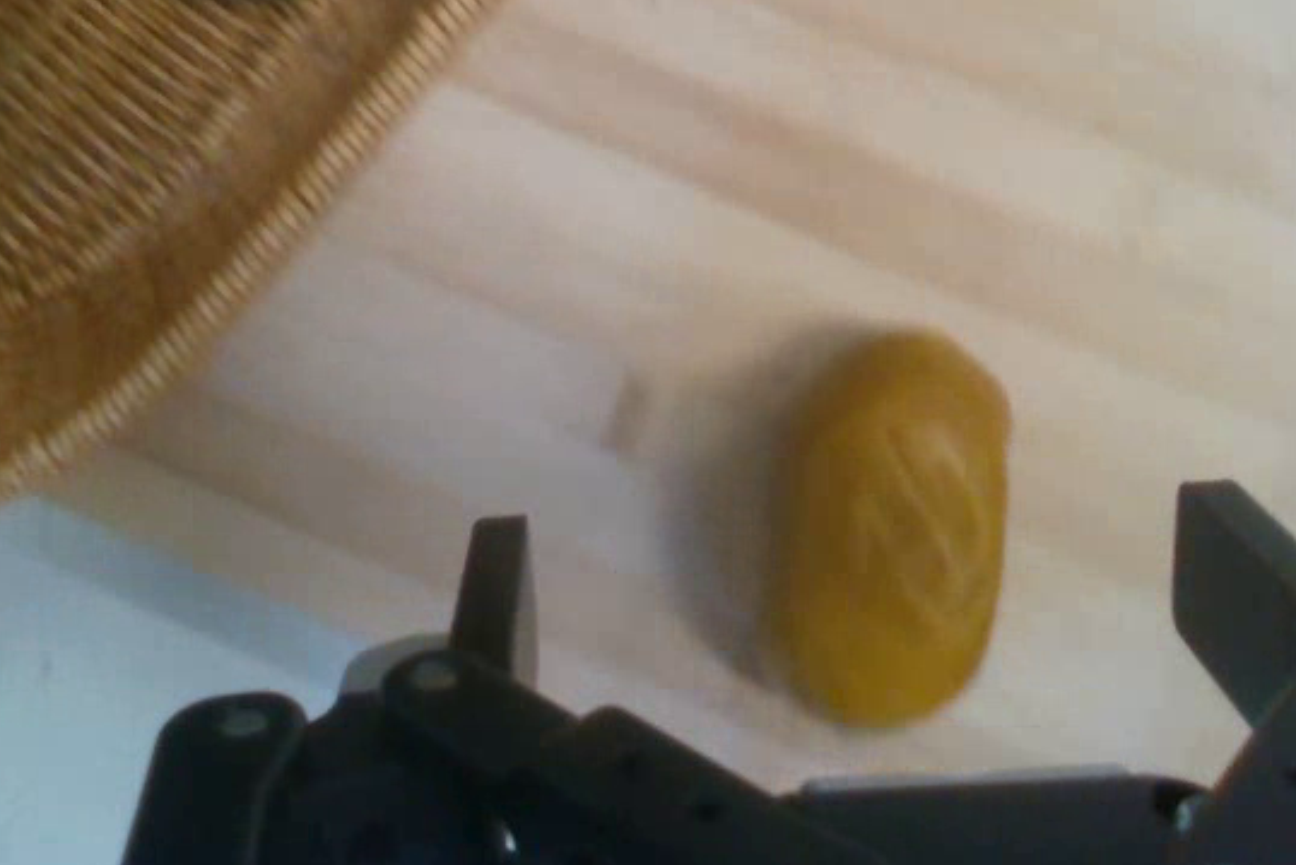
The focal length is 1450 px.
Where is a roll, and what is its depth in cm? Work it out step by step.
Pixel: (897, 528)
Edge pixels: (872, 725), (907, 332)
Apparent span = √((907 − 872)² + (725 − 332)²) = 395 px
True span ≈ 8.6 cm
Distance from the camera = focal length × true span / apparent span = 1450 × 8.6 / 395 = 31.6 cm
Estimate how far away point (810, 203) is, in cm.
35.2
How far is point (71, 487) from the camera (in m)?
0.37
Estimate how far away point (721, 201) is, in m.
0.35
